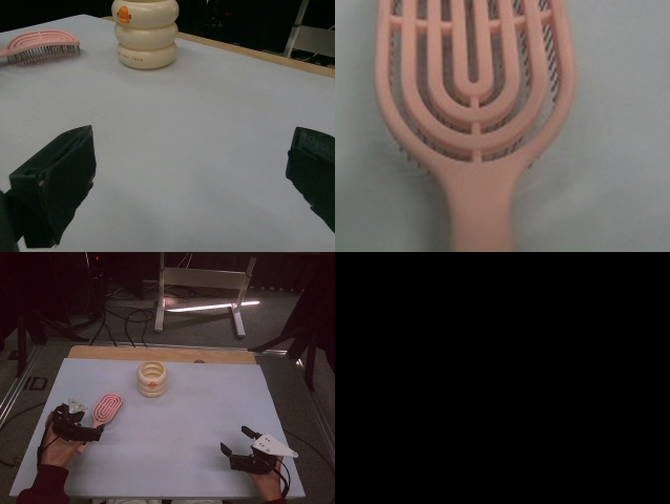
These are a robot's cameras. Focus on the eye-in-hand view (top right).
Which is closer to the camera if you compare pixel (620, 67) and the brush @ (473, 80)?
The brush @ (473, 80), it seems.

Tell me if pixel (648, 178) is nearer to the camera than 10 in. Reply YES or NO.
YES

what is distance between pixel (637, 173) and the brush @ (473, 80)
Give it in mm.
Roughly 77 mm.

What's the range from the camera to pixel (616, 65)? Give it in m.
Close to 0.197 m.

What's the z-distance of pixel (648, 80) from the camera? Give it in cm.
Its depth is about 19.5 cm.

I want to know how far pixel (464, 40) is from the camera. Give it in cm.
15.6 cm from the camera.

